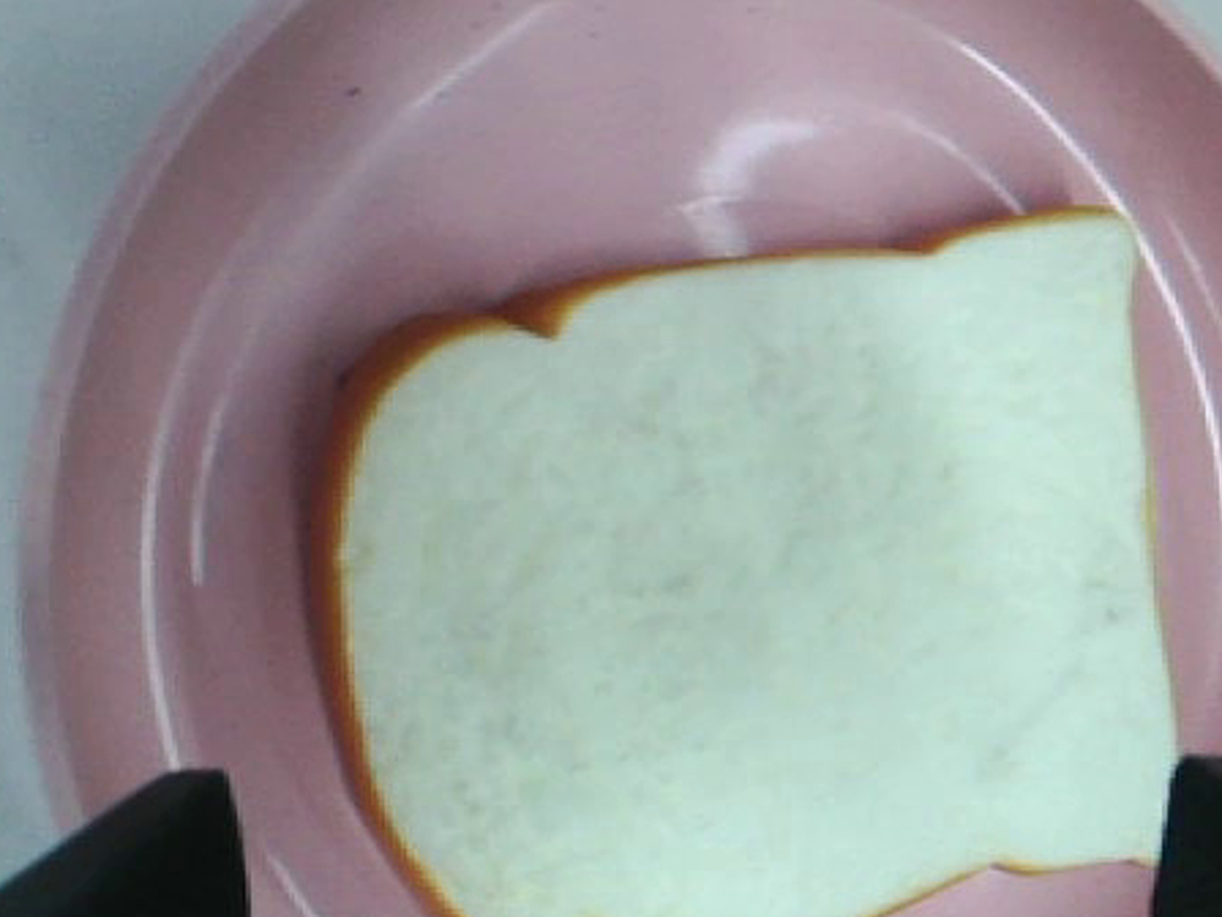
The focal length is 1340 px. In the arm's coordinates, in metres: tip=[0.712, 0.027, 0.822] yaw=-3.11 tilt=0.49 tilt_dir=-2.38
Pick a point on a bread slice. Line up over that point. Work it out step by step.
Bread slice: at (737, 607)
Where the gripper would land: (519, 723)
Error right in the picture ≈ 0.030 m
Error up in the picture ≈ 0.015 m
Picture right, in the arm's axes = (cos(yaw), sin(yaw)) = (cos(-3.11), sin(-3.11)) = (-1.000, -0.032)
Picture up, in the arm's axes = (-sin(yaw), cos(yaw)) = (0.032, -1.000)
Move = error right × picture right + error up × picture up = 0.030 × (-1.000, -0.032) + 0.015 × (0.032, -1.000) = (-0.030, -0.016) m
Goal = tip + move = (0.712, 0.027) + (-0.030, -0.016) = (0.682, 0.011) m
Distance to move = √((-0.030)² + (-0.016)²) = 0.034 m
Lined up already (within 0.02 m)? 0.034 ≥ 0.02, so no
